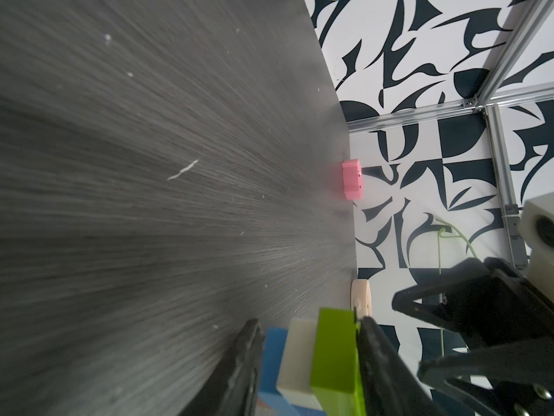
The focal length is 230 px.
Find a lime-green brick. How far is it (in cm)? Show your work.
Pixel: (335, 369)
Endpoints: (313, 365), (358, 360)
Size in the image = sqrt((358 - 313)^2 + (365 - 360)^2) = 45 px
Real size ≈ 1.8 cm
Depth = focal length * real size / size in the image = 230 * 1.8 / 45 = 9.2 cm
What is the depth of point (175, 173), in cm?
11.7
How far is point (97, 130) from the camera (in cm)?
8.6
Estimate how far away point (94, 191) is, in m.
0.083
